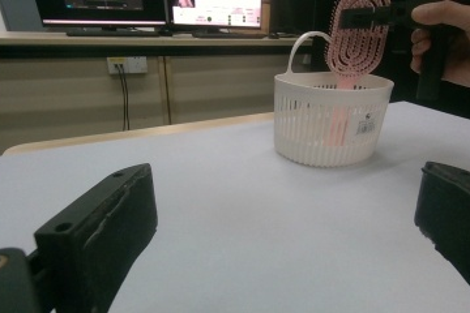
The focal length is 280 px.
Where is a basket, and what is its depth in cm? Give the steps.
Position in the image: (329, 119)
Edges: (275, 87), (383, 118)
Apparent size = sqrt((383 - 275)**2 + (118 - 87)**2) = 112 px
Physical size ~ 13.9 cm
Distance = focal length * physical size / apparent size = 280 * 13.9 / 112 = 34.8 cm
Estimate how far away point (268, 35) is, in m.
1.852
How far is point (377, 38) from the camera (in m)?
0.337
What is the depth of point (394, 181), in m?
0.333
